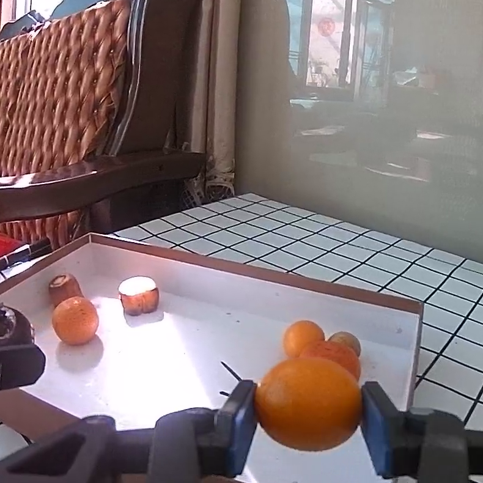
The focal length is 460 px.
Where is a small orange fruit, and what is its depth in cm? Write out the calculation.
Position in the image: (309, 402)
Edge pixels: (307, 357), (307, 450)
Apparent span = 450 - 357 = 93 px
Real span ≈ 2.8 cm
Distance from the camera = focal length · real span / apparent span = 460 · 2.8 / 93 = 13.8 cm
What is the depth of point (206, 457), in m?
0.09
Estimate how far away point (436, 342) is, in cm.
39.6
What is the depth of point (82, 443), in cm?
7.6
